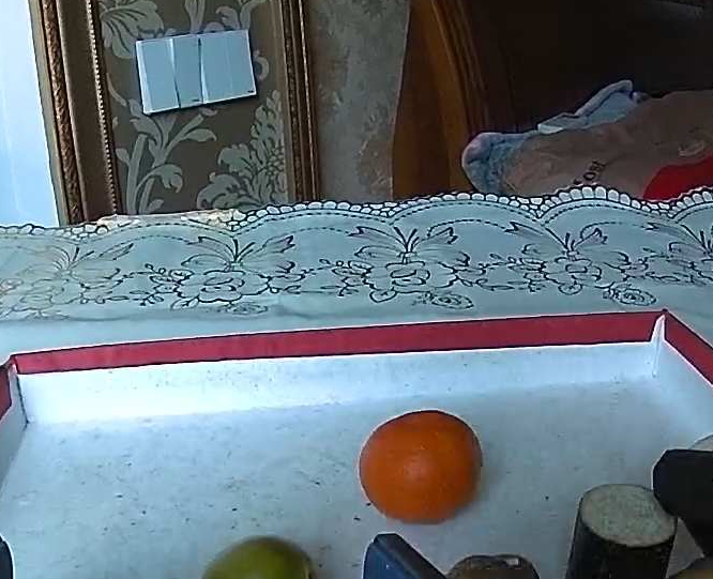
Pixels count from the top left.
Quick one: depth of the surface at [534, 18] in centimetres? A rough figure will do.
145 centimetres.
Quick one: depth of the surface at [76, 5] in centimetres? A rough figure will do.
80 centimetres.
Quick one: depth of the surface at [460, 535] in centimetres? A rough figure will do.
27 centimetres.
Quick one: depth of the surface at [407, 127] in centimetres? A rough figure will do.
131 centimetres.
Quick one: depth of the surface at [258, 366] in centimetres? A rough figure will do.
35 centimetres.
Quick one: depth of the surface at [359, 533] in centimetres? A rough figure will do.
27 centimetres.
